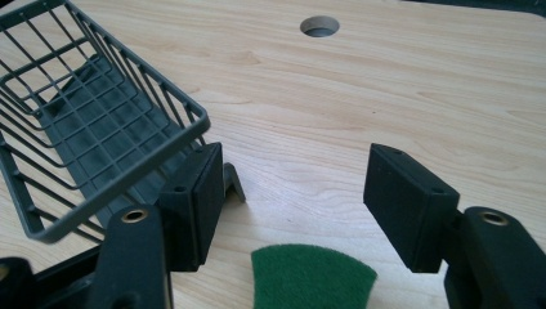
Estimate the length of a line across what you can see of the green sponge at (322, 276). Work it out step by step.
Real span ≈ 7.0 cm
Edges: (254, 276), (376, 276)
Span in the image = 376 - 254 = 122 px
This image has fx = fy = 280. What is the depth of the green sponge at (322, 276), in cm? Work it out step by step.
Depth = focal length × real span / span in the image = 280 × 7.0 / 122 = 16.1 cm
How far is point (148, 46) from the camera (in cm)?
36.9
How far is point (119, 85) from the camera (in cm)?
26.9
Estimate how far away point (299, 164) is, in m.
0.239
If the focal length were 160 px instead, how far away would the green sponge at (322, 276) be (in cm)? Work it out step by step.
Depth = focal length × real span / span in the image = 160 × 7.0 / 122 = 9.2 cm
